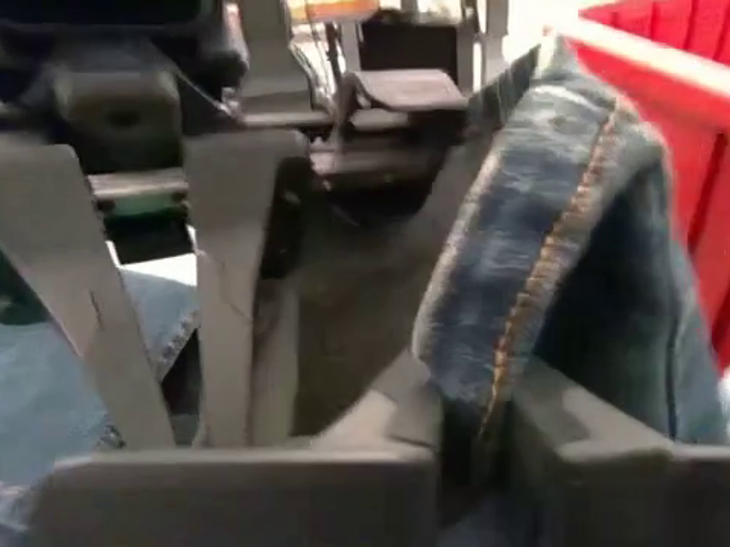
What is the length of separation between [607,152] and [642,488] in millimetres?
51

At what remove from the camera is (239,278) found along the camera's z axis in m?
0.114

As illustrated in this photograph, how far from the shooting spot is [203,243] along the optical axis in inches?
4.57

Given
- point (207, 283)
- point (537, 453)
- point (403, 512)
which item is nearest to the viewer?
point (403, 512)

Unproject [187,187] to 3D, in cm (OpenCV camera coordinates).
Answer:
(-4.2, -2.0, 12.1)

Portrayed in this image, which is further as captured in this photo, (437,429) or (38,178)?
(38,178)

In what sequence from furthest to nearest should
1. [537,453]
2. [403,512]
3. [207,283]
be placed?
1. [207,283]
2. [537,453]
3. [403,512]

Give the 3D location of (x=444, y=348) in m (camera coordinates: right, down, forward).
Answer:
(0.013, 0.012, 0.078)

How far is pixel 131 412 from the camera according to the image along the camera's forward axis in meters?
0.113

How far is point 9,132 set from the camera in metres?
0.120

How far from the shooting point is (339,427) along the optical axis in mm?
64

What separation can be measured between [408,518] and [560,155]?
5.8cm

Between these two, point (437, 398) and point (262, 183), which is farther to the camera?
point (262, 183)

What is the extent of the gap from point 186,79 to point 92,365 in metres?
0.073

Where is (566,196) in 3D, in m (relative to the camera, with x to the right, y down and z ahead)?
(0.030, -0.011, 0.072)

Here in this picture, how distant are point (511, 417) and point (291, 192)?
8.0 centimetres

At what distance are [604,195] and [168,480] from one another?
0.067 meters

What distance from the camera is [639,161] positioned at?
0.074 meters

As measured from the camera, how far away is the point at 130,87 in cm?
11.7

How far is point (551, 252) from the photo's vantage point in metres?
0.071

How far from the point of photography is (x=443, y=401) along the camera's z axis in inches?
2.86

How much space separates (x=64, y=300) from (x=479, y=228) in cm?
9.4

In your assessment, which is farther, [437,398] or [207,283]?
[207,283]
